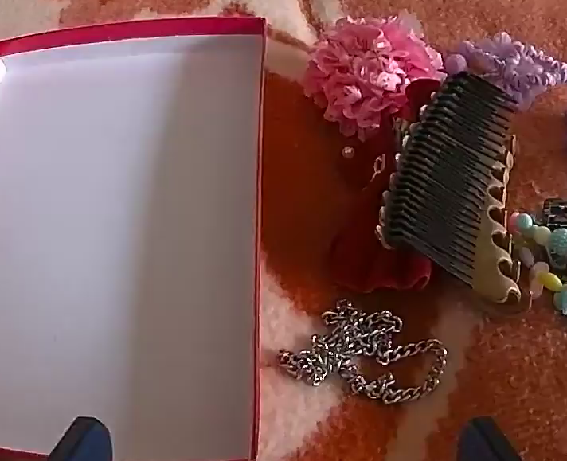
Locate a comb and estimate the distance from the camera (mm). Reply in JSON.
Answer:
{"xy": [454, 178], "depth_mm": 229}

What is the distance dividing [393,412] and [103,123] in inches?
9.32

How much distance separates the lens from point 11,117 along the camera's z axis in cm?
29.9

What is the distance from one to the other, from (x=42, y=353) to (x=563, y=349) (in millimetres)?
240

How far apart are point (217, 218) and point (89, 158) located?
94mm

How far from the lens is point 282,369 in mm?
211

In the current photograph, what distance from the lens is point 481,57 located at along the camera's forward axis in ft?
1.046

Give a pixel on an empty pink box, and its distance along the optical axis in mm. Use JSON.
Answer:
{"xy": [51, 254], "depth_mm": 234}

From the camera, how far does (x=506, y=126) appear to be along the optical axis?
0.246 meters

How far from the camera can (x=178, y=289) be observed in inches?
8.82

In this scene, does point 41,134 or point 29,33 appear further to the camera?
point 29,33

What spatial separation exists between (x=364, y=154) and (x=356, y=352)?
0.431 feet

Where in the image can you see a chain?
[345,345]

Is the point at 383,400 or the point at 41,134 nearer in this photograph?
the point at 383,400

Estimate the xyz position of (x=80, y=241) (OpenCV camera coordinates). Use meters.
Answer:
(-0.105, 0.004, 0.239)

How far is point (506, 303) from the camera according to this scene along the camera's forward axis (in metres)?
0.215

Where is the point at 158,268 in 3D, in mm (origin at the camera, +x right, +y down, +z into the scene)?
(-60, 18, 231)

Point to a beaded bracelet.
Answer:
[564, 265]

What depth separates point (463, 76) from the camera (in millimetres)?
249

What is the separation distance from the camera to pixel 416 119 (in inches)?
9.81

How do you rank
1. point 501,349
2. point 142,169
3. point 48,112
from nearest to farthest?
point 501,349 < point 142,169 < point 48,112
